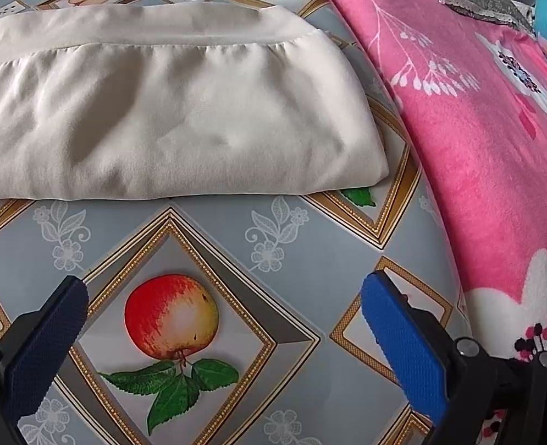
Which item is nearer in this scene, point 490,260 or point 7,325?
point 7,325

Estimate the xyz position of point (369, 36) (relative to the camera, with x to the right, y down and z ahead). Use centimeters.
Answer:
(13.9, -24.4, 39.6)

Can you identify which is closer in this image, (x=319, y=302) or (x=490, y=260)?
(x=319, y=302)

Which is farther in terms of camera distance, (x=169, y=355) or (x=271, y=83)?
(x=271, y=83)

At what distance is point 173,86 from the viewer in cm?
25.1

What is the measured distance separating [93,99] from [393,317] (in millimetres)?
235

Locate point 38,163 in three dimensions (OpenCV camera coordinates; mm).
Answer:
(-150, -35, 177)

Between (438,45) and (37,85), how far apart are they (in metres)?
0.507

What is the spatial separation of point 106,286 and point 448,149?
1.057 ft

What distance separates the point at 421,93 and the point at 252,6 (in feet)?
0.829

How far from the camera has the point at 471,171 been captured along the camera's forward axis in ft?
0.935

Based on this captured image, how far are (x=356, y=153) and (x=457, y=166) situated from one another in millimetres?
131

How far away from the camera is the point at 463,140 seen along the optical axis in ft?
0.984

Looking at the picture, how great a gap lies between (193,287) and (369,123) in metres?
0.181

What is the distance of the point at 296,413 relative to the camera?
0.179 metres

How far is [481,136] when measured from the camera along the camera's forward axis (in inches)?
11.86

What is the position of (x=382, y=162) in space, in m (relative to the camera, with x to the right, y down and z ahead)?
(0.083, -0.043, 0.245)

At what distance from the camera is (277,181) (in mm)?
228

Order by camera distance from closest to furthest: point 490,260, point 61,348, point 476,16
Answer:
point 61,348, point 490,260, point 476,16

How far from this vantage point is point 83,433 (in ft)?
0.468

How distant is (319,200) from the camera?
25.3 centimetres

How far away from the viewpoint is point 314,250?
234 mm

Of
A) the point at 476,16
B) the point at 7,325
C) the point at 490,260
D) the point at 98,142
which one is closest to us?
the point at 7,325
